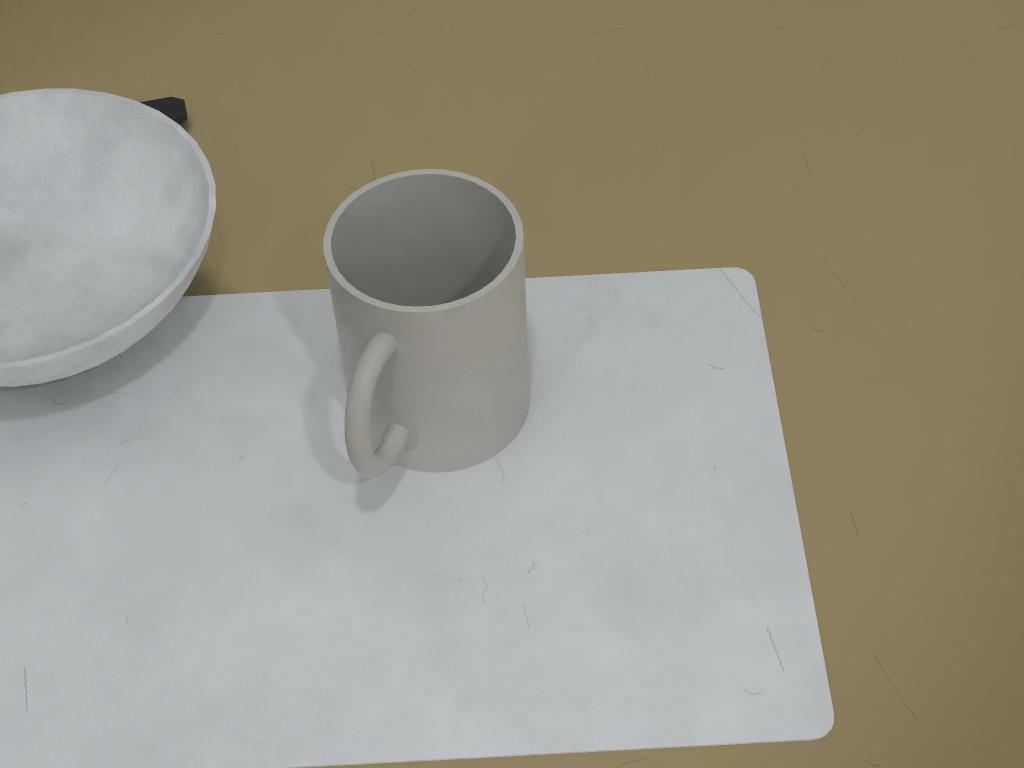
**Quick one: depth of the mug at pixel column 436, row 352? I need it in cm. Leave out the unit.**
66.7

**What's the depth to the spot at pixel column 373, row 325? I need it in cm. Leave out the unit.**
66.2

**What's the distance from my viewpoint to the spot at pixel column 223, row 739? I need it in cm. Leave out the unit.**
65.0

**How far is the mug at pixel column 436, row 352 from the spot at pixel column 223, row 739? I need it in cm. Leave out the unit.**
16.9

